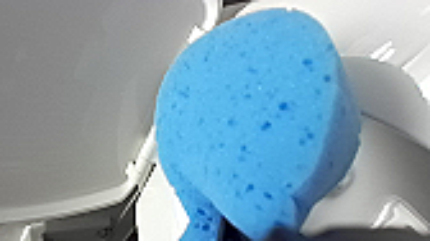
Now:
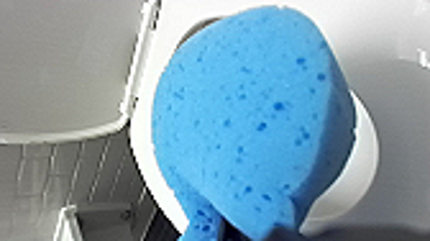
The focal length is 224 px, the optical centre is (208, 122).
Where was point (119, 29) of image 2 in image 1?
[147, 63]
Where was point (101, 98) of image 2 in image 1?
[101, 157]
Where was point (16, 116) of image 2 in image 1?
out of view
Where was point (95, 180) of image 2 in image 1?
hidden
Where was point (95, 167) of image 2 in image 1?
hidden
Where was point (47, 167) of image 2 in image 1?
hidden
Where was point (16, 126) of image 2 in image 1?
out of view
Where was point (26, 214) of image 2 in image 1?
out of view
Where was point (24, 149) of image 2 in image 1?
out of view
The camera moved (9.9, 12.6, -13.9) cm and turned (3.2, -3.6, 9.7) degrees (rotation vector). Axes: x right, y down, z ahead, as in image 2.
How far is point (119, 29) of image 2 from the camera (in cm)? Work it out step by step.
Match in image 1: (147, 63)
Lens distortion: small
With the camera's turn undone = (147, 63) rotated by (-3.2, 3.6, -9.7) degrees = (155, 87)
Disparity in y = 87 − 29 = 58 px
Pixels from centre = 87 − 122 = -35 px
Depth = (focal length × move down − pixels from centre × move ahead) ÷ disparity = (224 × 12.6 − (-35) × (-13.9)) ÷ 58 = (2822.4 − 486.5) ÷ 58 = 2335.9 ÷ 58 = 40.3 cm
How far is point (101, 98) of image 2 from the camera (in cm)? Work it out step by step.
Match in image 1: (101, 157)
Lens distortion: small
With the camera's turn undone = (101, 157) rotated by (-3.2, 3.6, -9.7) degrees = (125, 185)
Disparity in y = 185 − 98 = 87 px
Pixels from centre = 185 − 122 = 63 px
Depth = (focal length × move down − pixels from centre × move ahead) ÷ disparity = (224 × 12.6 − 63 × (-13.9)) ÷ 87 = (2822.4 − (-875.7)) ÷ 87 = 3698.1 ÷ 87 = 42.5 cm
